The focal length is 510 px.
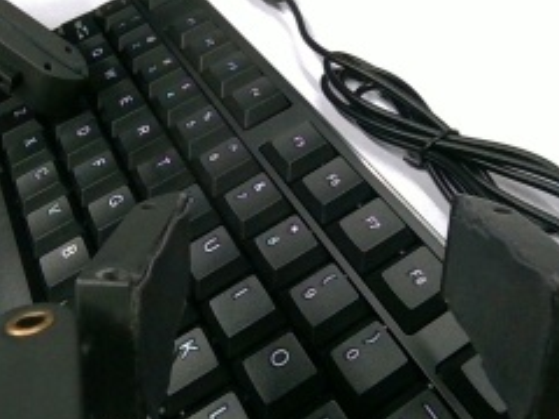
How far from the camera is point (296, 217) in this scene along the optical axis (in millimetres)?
145

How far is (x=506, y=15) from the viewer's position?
21.6 cm

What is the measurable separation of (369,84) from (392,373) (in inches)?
4.52

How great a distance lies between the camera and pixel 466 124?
0.603 ft

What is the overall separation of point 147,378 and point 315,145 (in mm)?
102

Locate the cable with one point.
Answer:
[460, 157]

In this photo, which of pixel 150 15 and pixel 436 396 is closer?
pixel 436 396

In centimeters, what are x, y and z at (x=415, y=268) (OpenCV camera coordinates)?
(3.4, 1.5, 13.0)

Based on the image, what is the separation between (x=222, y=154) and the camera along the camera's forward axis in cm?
16.3

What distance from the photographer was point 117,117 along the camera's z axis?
0.183 m

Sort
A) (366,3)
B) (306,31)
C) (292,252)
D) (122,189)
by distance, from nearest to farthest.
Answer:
(292,252), (122,189), (306,31), (366,3)

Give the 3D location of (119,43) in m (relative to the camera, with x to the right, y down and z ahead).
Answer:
(-0.067, -0.070, 0.209)

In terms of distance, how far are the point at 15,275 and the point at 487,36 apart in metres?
0.199

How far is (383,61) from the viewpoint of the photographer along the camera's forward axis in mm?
210

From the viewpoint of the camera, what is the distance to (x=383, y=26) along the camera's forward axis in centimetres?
22.3

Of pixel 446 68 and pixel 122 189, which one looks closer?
pixel 122 189

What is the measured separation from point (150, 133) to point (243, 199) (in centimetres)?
4.8

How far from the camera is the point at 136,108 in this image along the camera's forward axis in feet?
0.603
